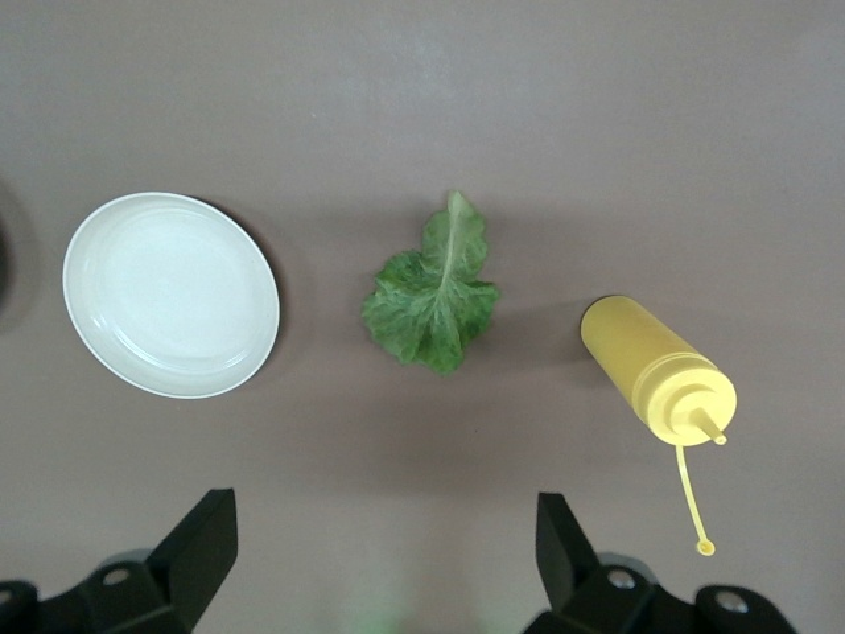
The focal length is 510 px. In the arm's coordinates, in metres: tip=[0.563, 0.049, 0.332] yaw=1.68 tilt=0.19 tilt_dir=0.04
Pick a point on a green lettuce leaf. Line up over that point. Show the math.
Green lettuce leaf: pixel (432, 301)
Going straight down, the gripper lands at: (414, 277)
Offset right in the picture ≈ 0.016 m
Offset up in the picture ≈ -0.021 m
Picture right, in the arm's axes = (cos(yaw), sin(yaw)) = (cos(1.68), sin(1.68)) = (-0.109, 0.994)
Picture up, in the arm's axes = (-sin(yaw), cos(yaw)) = (-0.994, -0.109)
Move = offset right × picture right + offset up × picture up = 0.016 × (-0.109, 0.994) + (-0.021) × (-0.994, -0.109) = (0.019, 0.018) m
Goal = tip + move = (0.563, 0.049) + (0.019, 0.018) = (0.582, 0.067) m
Length of the move = √(0.019² + 0.018²) = 0.026 m
Lined up before the move (within 0.02 m)? 0.026 ≥ 0.02, so no
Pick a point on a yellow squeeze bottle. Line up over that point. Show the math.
Yellow squeeze bottle: pixel (654, 363)
Going straight down, the gripper lands at: (414, 277)
Offset right in the picture ≈ 0.169 m
Offset up in the picture ≈ -0.033 m
Picture right, in the arm's axes = (cos(yaw), sin(yaw)) = (cos(1.68), sin(1.68)) = (-0.109, 0.994)
Picture up, in the arm's axes = (-sin(yaw), cos(yaw)) = (-0.994, -0.109)
Move = offset right × picture right + offset up × picture up = 0.169 × (-0.109, 0.994) + (-0.033) × (-0.994, -0.109) = (0.014, 0.172) m
Goal = tip + move = (0.563, 0.049) + (0.014, 0.172) = (0.577, 0.221) m
Length of the move = √(0.014² + 0.172²) = 0.173 m
Lined up before the move (within 0.02 m)? 0.173 ≥ 0.02, so no
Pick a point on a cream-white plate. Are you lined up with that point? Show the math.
Cream-white plate: pixel (172, 295)
Going straight down, the gripper lands at: (414, 277)
Offset right in the picture ≈ -0.233 m
Offset up in the picture ≈ -0.015 m
Picture right, in the arm's axes = (cos(yaw), sin(yaw)) = (cos(1.68), sin(1.68)) = (-0.109, 0.994)
Picture up, in the arm's axes = (-sin(yaw), cos(yaw)) = (-0.994, -0.109)
Move = offset right × picture right + offset up × picture up = -0.233 × (-0.109, 0.994) + (-0.015) × (-0.994, -0.109) = (0.040, -0.230) m
Goal = tip + move = (0.563, 0.049) + (0.040, -0.230) = (0.603, -0.181) m
Length of the move = √(0.040² + (-0.230)²) = 0.233 m
Lined up (within 0.02 m)? 0.233 ≥ 0.02, so no
